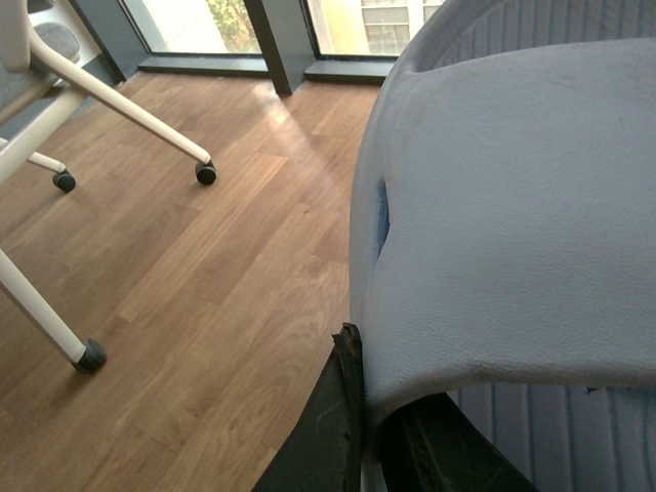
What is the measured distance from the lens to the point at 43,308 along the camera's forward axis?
68.6cm

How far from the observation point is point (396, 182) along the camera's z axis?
0.087 metres

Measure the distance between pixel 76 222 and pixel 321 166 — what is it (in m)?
0.652

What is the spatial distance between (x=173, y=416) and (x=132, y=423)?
0.073 m

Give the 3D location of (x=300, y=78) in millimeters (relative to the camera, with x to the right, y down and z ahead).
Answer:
(-81, -540, 1273)

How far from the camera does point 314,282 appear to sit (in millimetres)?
719

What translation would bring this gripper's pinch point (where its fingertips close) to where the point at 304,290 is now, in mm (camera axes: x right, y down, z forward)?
(-47, 47, 611)

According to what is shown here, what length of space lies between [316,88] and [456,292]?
1236 millimetres

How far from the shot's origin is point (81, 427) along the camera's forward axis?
2.174 feet

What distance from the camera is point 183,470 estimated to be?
1.866ft

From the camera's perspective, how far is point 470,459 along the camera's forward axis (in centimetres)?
5.9

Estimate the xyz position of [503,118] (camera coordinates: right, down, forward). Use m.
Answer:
(0.035, -0.026, 0.081)

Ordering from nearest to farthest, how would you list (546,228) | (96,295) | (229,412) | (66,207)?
(546,228) < (229,412) < (96,295) < (66,207)

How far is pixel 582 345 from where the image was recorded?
5.6cm

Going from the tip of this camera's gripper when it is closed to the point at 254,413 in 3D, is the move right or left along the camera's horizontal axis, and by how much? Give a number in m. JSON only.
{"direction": "left", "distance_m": 0.114}

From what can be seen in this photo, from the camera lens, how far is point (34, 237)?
3.448 ft

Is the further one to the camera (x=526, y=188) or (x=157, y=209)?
(x=157, y=209)

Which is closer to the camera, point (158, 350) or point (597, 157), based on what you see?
point (597, 157)

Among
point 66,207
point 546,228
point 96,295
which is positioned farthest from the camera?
point 66,207

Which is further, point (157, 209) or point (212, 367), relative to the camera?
point (157, 209)

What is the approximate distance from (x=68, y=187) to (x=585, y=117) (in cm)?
136.6

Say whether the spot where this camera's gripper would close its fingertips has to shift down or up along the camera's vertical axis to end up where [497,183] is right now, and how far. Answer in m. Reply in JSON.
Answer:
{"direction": "up", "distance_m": 0.033}

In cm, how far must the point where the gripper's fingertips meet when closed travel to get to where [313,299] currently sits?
59.9

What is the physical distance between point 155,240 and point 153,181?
23.7 centimetres

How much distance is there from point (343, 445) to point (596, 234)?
50 mm

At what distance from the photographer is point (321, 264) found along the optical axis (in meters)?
0.741

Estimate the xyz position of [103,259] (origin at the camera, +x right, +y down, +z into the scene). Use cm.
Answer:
(-50.5, 1.9, 91.6)
